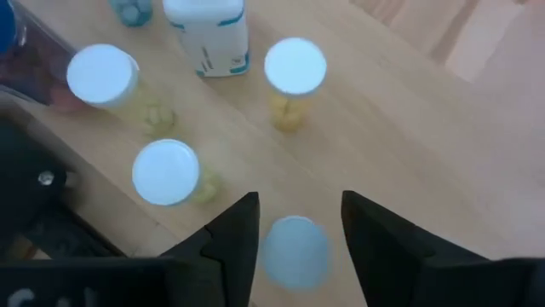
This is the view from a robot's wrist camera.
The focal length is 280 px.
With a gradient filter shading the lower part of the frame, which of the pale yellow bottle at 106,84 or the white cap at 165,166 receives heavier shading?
The white cap.

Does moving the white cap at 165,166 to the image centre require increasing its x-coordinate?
Yes.

